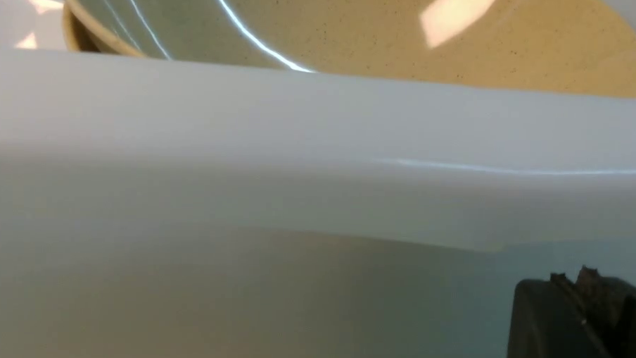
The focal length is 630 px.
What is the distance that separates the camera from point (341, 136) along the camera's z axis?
12.0 centimetres

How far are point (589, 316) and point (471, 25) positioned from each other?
0.236 metres

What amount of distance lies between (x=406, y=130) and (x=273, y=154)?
28 mm

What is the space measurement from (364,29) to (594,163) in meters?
0.226

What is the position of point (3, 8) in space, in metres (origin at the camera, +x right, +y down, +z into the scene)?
(-0.144, -0.078, 0.293)

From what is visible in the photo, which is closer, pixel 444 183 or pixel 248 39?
pixel 444 183

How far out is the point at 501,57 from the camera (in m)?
0.292

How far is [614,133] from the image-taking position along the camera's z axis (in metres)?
0.132

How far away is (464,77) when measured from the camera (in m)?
0.304

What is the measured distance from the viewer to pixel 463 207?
123mm

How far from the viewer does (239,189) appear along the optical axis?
11.7 centimetres

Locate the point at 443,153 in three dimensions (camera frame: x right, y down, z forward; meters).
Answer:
(0.024, -0.005, 0.120)

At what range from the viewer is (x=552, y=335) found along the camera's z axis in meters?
0.094

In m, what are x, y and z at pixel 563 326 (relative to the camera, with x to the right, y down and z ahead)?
(0.037, 0.022, 0.096)

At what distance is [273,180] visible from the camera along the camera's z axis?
116 millimetres

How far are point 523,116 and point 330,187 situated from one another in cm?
4.6

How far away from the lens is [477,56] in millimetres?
303

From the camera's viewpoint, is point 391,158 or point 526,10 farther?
point 526,10

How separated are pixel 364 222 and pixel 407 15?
230mm

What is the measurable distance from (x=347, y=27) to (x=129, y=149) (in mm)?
243
